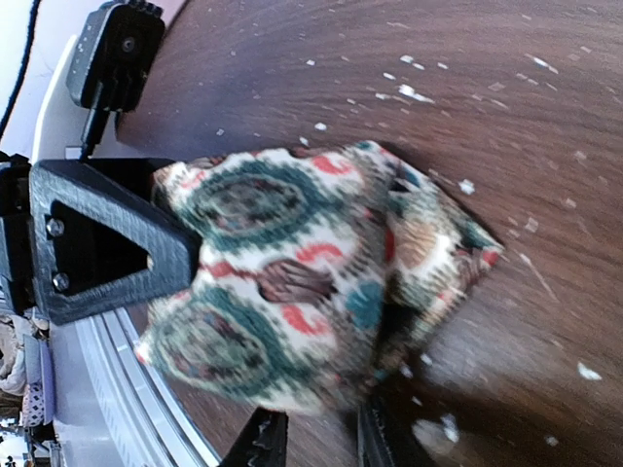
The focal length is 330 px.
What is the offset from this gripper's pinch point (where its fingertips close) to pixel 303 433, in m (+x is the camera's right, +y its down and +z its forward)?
(-0.006, 0.021, 0.016)

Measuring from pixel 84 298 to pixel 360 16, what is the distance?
16.8cm

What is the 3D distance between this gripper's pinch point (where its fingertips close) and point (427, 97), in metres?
0.109

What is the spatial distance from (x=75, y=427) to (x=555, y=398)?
21.78 inches

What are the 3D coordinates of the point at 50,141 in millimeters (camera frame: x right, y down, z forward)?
(-124, -42, 116)

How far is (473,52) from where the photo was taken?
0.311 feet

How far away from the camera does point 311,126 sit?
13.8 cm

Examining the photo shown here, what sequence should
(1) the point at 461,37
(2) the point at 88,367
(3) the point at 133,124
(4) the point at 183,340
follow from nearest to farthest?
(4) the point at 183,340
(1) the point at 461,37
(2) the point at 88,367
(3) the point at 133,124

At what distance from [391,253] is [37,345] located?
0.782 meters

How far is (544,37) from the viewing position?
0.256ft

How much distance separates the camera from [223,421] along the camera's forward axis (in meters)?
0.138

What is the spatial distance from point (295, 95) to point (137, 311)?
0.193 m

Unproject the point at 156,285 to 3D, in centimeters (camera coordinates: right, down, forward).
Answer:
(-4.6, 1.6, 8.8)

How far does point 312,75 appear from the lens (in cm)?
14.6

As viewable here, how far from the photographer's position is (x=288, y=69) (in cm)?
16.0

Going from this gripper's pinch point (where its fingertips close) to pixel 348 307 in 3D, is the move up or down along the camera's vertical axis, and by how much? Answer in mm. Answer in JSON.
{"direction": "up", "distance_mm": 37}

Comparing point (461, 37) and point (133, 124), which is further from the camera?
point (133, 124)

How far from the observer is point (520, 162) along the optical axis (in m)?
0.081

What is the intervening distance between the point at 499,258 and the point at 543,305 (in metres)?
0.018

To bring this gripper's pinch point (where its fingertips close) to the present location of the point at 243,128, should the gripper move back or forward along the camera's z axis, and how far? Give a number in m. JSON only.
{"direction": "forward", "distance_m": 0.081}

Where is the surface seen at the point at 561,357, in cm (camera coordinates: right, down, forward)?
(6.2, 3.2, 6.4)

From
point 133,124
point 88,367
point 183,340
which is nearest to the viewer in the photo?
point 183,340

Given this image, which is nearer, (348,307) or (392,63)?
(348,307)

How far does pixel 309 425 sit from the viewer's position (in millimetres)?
107

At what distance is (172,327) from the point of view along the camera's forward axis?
0.246ft

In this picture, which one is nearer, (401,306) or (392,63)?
(401,306)
